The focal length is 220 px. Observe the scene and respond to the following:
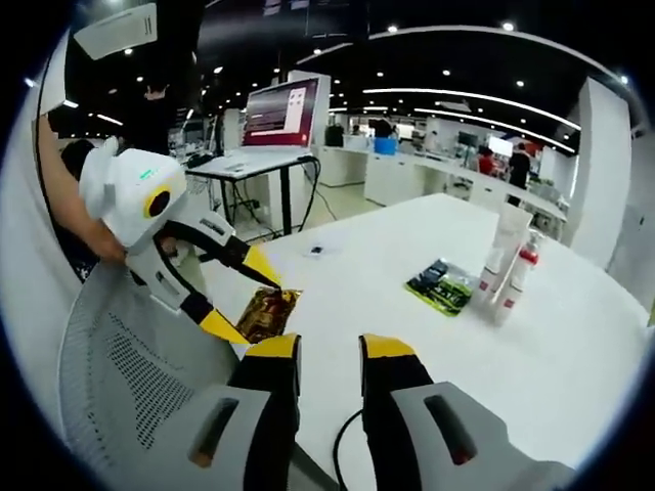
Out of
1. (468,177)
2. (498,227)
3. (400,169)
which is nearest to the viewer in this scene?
(498,227)

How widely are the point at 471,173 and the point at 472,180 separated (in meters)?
0.74

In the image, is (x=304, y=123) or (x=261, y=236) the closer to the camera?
(x=304, y=123)

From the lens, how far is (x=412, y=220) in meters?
0.66

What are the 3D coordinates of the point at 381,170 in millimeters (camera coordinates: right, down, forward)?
(728, -1004, 2883)

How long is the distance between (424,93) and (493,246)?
598.4cm

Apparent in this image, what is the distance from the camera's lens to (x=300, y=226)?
232.4 cm

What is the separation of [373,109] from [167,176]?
6.05 metres

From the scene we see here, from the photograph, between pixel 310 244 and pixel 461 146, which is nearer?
pixel 310 244

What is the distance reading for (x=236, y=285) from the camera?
1.158 ft

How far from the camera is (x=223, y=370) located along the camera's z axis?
0.697ft

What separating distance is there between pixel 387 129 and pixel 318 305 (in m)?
4.68

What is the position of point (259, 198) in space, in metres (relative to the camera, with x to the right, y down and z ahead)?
(-0.713, -0.432, 2.095)

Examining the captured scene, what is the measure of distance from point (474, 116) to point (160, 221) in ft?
21.77

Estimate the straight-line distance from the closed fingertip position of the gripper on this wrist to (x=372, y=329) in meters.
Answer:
0.18

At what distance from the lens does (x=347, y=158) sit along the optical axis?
3757mm

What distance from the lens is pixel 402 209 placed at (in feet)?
2.46

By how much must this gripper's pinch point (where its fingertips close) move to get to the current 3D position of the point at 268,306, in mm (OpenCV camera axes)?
(-68, 5, 63)

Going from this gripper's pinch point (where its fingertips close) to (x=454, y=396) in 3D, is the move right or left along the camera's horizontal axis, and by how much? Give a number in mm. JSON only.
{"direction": "right", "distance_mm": 30}

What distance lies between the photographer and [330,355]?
9.61 inches

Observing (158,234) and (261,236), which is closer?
(158,234)

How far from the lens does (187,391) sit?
0.557 ft

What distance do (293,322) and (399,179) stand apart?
2.80 metres

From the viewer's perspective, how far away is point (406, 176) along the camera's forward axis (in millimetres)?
2643

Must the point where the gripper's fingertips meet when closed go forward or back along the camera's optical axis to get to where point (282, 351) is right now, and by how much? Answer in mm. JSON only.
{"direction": "back", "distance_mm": 40}

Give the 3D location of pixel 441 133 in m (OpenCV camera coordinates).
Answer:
(3.002, -2.897, 4.722)

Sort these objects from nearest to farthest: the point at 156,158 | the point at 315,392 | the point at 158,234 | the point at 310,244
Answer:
the point at 156,158 < the point at 158,234 < the point at 315,392 < the point at 310,244
